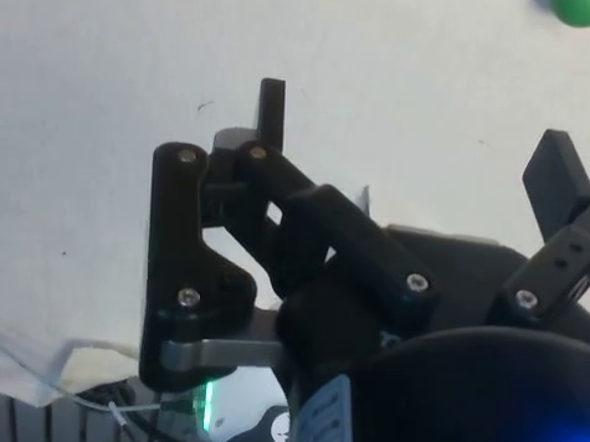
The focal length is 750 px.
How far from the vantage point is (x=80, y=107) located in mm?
587

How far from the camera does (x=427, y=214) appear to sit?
2.176 ft

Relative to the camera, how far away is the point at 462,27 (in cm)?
54.6

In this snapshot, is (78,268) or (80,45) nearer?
(80,45)

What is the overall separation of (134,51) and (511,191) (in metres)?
0.330

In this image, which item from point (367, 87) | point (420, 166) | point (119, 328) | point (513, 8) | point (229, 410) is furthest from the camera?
point (119, 328)

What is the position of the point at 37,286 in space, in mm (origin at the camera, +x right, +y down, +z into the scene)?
(-244, 62, 721)

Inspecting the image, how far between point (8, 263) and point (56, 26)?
0.257 metres

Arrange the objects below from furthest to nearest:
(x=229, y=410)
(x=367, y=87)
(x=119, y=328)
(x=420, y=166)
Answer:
1. (x=119, y=328)
2. (x=229, y=410)
3. (x=420, y=166)
4. (x=367, y=87)

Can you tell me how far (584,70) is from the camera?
1.871 feet

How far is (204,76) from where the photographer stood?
570mm

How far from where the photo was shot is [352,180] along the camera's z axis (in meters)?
0.637

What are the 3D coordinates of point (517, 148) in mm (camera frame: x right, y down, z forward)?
(181, -59, 618)

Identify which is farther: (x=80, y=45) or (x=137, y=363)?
(x=137, y=363)

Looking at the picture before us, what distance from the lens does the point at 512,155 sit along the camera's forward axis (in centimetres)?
62.2

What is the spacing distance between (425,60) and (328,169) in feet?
0.402

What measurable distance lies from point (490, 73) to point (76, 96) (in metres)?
0.313

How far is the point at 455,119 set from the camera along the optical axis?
598 mm

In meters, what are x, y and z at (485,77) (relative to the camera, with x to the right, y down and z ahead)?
(0.144, -0.108, 0.574)

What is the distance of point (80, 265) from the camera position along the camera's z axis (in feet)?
2.305

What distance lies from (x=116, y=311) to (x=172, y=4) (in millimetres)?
335

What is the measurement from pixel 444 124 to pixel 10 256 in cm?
40.4

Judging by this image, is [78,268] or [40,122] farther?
[78,268]
